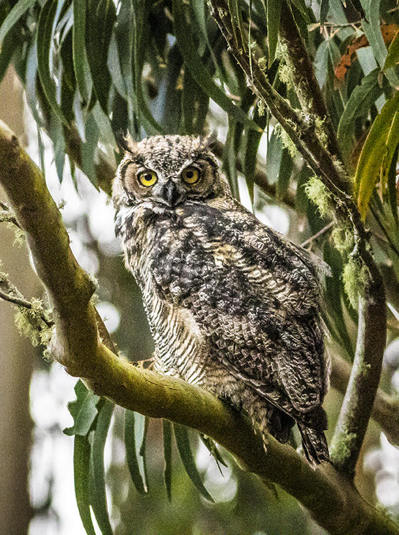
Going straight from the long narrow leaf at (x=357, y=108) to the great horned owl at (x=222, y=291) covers 0.31 m.
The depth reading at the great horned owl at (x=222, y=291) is 1.29 m.
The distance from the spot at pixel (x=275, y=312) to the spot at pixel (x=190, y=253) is 0.14 m.
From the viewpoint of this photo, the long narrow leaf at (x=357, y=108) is 1.30 m away.
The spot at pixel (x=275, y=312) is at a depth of 1.29 m.
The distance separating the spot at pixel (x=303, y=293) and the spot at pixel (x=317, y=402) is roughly 0.16 m.
